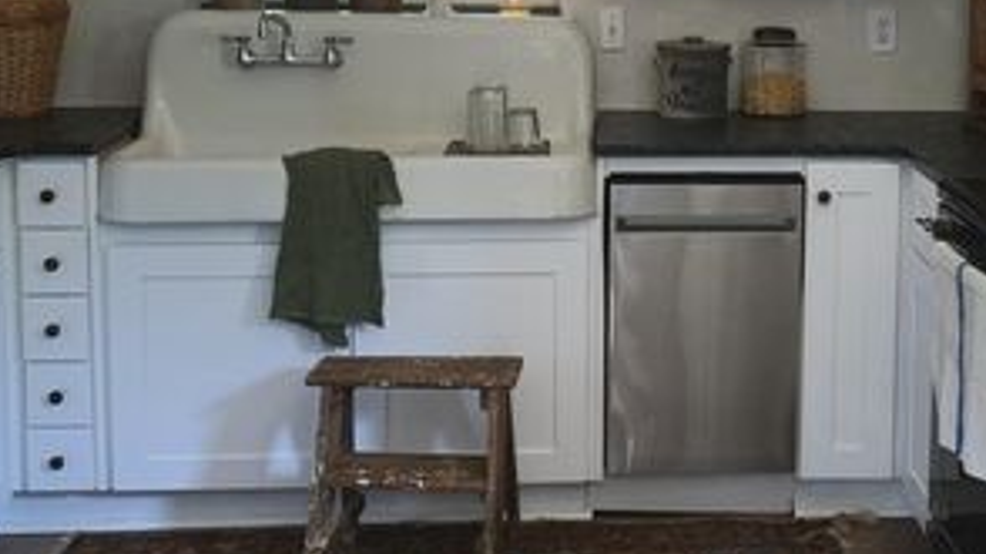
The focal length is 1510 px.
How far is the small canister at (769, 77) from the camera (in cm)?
370.7
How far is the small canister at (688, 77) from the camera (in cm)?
361.5
